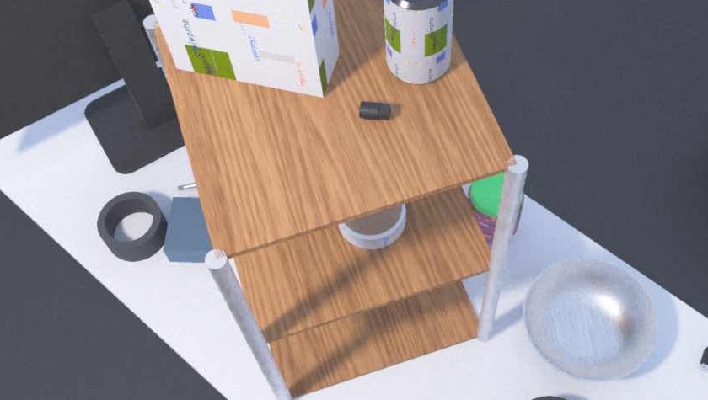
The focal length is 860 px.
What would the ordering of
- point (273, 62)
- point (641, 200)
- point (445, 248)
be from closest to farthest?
point (273, 62) → point (445, 248) → point (641, 200)

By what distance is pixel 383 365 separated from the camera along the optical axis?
123.8 cm

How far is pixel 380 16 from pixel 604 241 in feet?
4.825

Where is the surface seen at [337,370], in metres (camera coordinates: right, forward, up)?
(-0.024, 1.238, -0.246)

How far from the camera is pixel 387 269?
104.8 cm

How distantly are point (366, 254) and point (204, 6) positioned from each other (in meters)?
0.389

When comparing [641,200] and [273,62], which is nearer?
[273,62]

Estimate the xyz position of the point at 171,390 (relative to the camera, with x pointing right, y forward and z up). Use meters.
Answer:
(-0.448, 2.112, -0.468)

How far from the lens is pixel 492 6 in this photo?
2627 mm

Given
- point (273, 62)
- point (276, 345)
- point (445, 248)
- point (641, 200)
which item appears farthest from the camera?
point (641, 200)

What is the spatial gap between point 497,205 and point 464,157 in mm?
420

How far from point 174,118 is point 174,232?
239 mm

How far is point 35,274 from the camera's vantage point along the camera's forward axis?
228.8cm

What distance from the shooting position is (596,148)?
2362mm

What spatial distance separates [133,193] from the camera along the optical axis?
135.7 centimetres

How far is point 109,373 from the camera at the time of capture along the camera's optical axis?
2.143 meters

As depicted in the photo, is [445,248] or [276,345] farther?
[276,345]

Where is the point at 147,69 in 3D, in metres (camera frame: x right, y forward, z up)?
(-0.323, 1.342, 0.204)

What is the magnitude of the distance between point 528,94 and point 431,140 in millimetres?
1684

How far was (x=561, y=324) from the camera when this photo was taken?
4.114ft

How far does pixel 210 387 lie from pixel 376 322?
0.964 metres

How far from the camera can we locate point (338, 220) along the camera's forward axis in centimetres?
81.4
